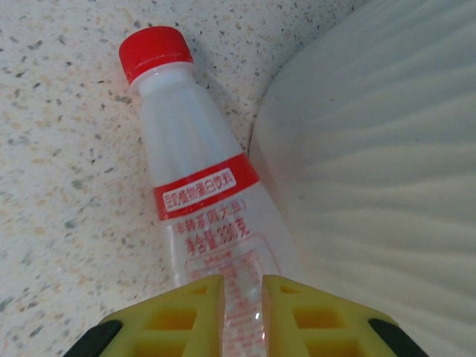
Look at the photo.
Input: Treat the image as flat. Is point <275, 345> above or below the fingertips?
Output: Point <275, 345> appears below the fingertips in the image.
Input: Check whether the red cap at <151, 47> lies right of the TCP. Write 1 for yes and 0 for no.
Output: 0
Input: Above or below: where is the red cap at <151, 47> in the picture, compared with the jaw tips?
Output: The red cap at <151, 47> appears above the jaw tips in the picture.
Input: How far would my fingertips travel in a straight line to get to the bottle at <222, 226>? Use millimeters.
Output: Close to 25 mm.
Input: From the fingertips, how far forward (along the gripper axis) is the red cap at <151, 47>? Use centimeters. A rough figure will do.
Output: About 6 cm.
